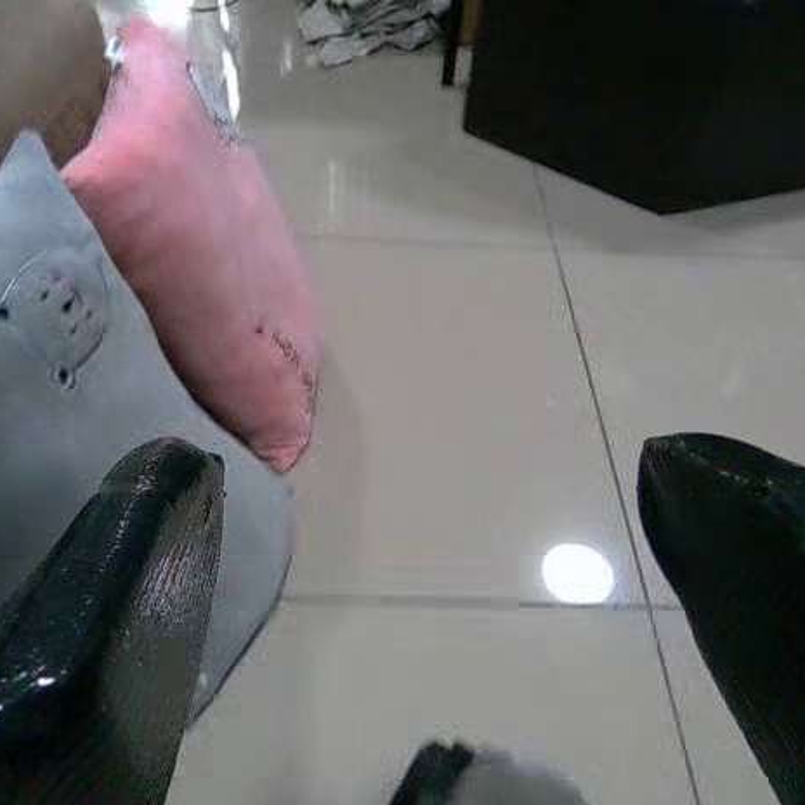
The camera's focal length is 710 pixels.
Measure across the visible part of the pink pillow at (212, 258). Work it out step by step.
Actual size ≈ 35.7 cm
Opposite edges: (111, 86), (312, 427)
Apparent size = √((312 - 111)² + (427 - 86)²) = 396 px
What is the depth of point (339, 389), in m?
0.800
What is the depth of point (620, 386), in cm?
82.3
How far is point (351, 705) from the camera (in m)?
0.586
